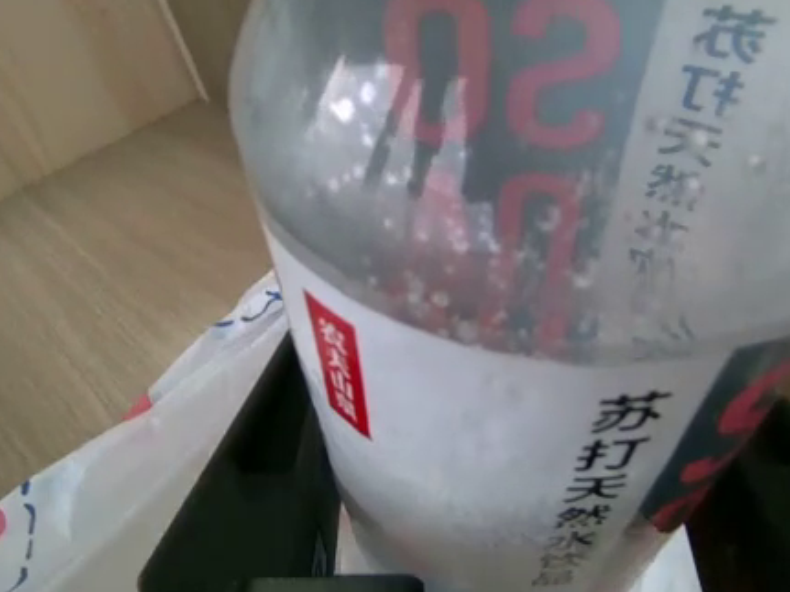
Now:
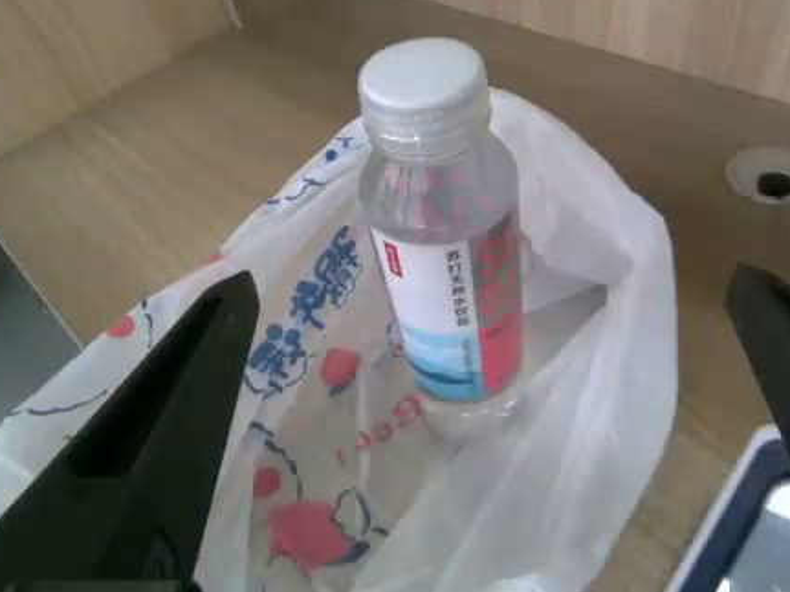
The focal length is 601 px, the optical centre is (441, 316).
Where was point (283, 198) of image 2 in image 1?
[238, 319]
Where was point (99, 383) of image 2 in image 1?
out of view
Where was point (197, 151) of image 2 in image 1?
[149, 237]
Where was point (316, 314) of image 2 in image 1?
hidden
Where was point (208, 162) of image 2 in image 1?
[161, 250]
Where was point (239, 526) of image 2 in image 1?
out of view
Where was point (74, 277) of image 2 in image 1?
out of view
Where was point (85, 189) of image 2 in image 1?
[12, 283]
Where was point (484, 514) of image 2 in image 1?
out of view
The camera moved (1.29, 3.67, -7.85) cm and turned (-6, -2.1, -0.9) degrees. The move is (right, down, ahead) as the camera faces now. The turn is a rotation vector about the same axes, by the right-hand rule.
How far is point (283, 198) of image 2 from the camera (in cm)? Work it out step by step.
In image 1: (238, 319)
Lens distortion: small
Without the rotation = (238, 319) rotated by (6, 2.1, 0.9) degrees = (262, 253)
Shift in y = 253 - 198 = 55 px
Pixels from centre = 253 - 316 = -63 px
Depth = (focal length * move down - pixels from centre * move ahead) / shift = (601 * 3.67 - (-63) * (-7.85)) / 55 = (2205.67 - 494.55) / 55 = 1711.12 / 55 = 31.1 cm
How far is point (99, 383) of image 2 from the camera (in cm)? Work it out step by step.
In image 1: out of view, so can't triangulate
Estimated depth ≈ 25.0 cm
